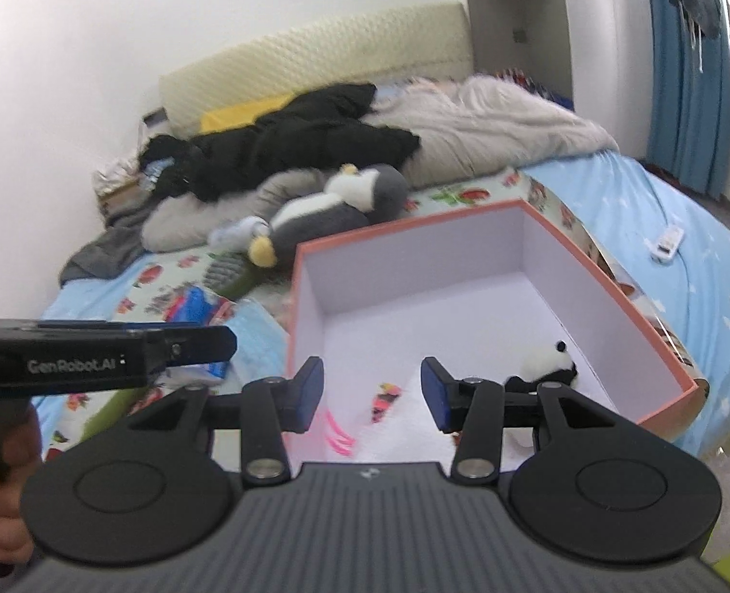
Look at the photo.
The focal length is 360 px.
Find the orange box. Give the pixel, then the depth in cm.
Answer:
column 607, row 300, 28.4 cm
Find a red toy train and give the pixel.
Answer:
I can't tell, because I don't see any red toy train.
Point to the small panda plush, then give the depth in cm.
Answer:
column 549, row 365, 29.6 cm
